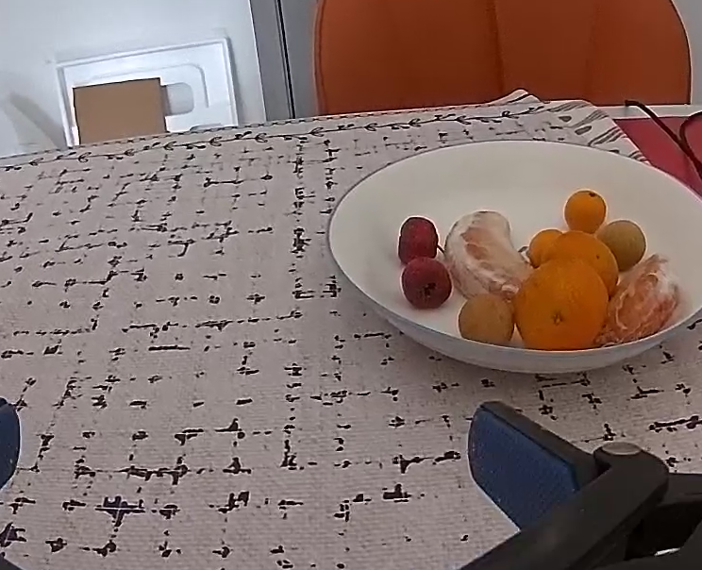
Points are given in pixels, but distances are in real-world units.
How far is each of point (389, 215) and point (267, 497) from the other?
185 mm

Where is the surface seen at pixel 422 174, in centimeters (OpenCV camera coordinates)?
(4.3, -6.5, 41.2)

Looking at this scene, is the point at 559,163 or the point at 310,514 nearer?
the point at 310,514

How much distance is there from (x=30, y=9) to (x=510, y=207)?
5.443 feet

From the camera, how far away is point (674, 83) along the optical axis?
77.8 centimetres

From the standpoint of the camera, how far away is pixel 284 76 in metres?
1.749

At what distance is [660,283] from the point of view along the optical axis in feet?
0.997

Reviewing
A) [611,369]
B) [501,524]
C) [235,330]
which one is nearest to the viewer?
[501,524]

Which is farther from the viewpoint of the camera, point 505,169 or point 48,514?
point 505,169

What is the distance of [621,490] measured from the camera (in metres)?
0.083

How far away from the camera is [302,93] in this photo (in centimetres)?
177.4

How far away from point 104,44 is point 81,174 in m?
1.330

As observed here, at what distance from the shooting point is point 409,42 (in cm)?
78.1

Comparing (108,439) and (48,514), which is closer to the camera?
(48,514)

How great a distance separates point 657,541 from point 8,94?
1.990m

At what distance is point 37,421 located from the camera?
29.9 cm

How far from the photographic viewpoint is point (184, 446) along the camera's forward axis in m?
0.283

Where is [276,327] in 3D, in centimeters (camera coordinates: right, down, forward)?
(-3.6, 2.1, 34.8)

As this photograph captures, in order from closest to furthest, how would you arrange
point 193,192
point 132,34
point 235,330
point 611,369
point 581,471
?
point 581,471 < point 611,369 < point 235,330 < point 193,192 < point 132,34

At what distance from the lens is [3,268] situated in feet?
1.344

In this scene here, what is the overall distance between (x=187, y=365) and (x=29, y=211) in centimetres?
23.9

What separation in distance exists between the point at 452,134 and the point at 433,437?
0.310m

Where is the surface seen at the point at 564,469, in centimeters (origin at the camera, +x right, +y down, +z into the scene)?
(3.2, 2.8, 10.0)
